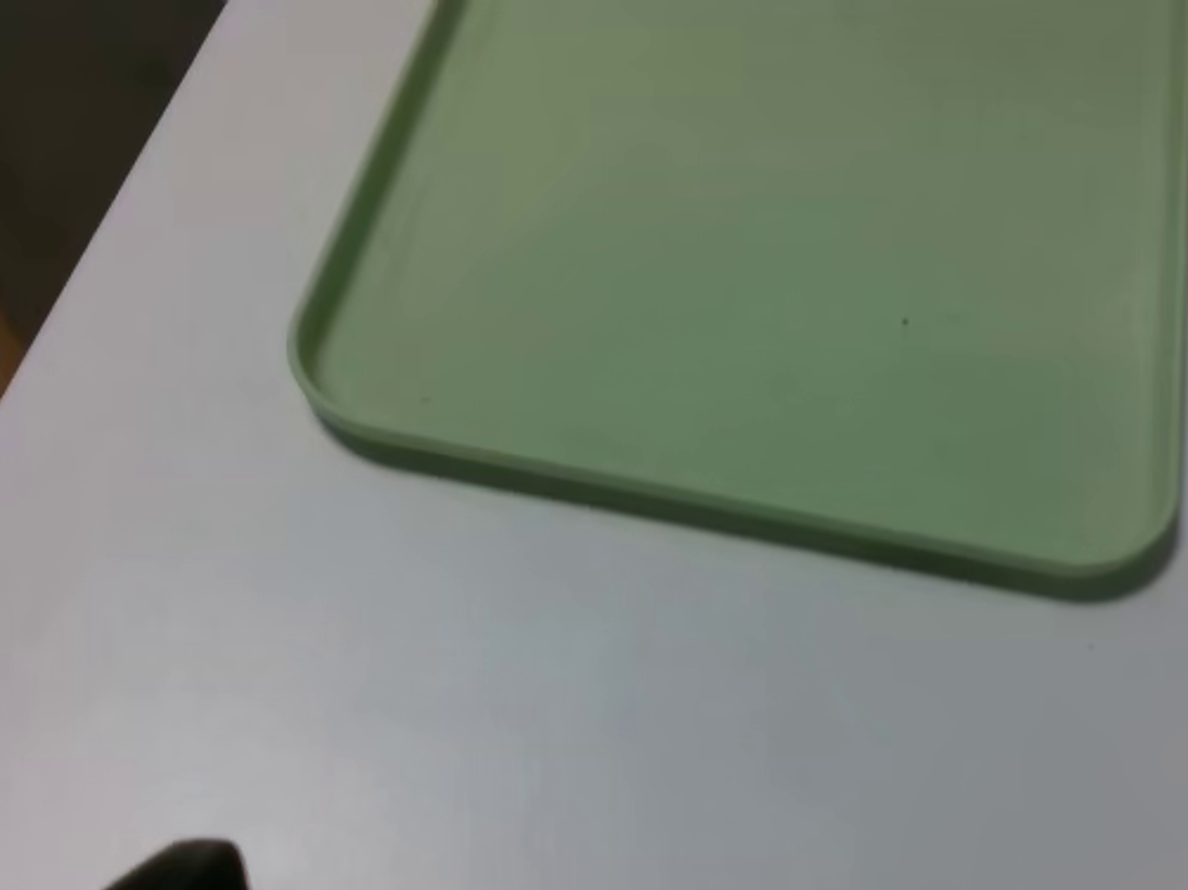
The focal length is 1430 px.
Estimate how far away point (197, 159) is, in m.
0.474
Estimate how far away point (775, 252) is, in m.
0.470
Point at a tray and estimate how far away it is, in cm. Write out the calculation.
Pixel: (767, 285)
Edge pixels: (320, 270), (1183, 300)
Span in pixels = √((1183 - 320)² + (300 - 270)²) = 864 px
Physical span ≈ 27.4 cm
Depth = focal length × physical span / span in pixels = 1430 × 27.4 / 864 = 45.3 cm
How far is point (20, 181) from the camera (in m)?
0.771
